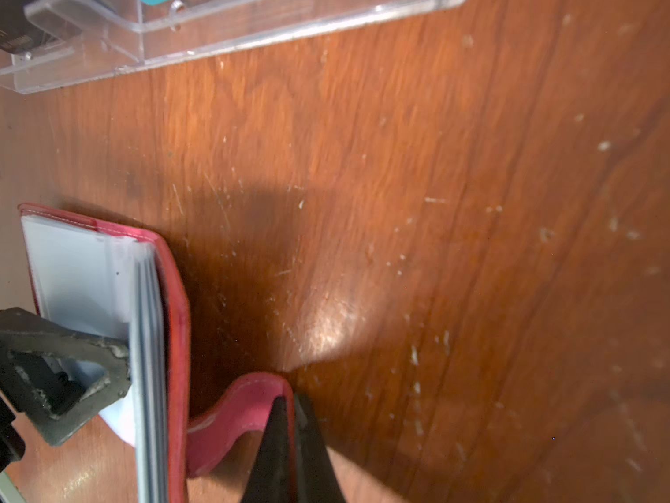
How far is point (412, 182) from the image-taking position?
0.239 feet

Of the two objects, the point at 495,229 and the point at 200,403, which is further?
the point at 200,403

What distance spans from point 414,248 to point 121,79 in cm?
11.8

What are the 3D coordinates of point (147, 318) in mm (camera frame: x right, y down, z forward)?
(-65, 22, 95)

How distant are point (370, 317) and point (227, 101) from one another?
0.07 m

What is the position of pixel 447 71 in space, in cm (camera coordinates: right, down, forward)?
(2.3, -3.6, 6.6)

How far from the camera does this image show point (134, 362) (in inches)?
3.78

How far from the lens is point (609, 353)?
67 mm

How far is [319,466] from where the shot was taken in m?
0.07

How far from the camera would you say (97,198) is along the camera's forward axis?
0.12 m

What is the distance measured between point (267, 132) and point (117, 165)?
7.2cm

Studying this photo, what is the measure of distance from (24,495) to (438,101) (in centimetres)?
39.4

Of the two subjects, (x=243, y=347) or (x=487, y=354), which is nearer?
(x=487, y=354)

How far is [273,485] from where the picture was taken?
0.06 metres

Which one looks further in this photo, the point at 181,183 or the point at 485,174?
the point at 181,183

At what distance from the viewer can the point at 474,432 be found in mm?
79

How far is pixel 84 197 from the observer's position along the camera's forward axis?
0.12 metres

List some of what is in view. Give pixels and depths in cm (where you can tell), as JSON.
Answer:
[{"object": "holder", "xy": [175, 306], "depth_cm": 9.6}, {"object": "clear acrylic stand", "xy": [205, 40]}]
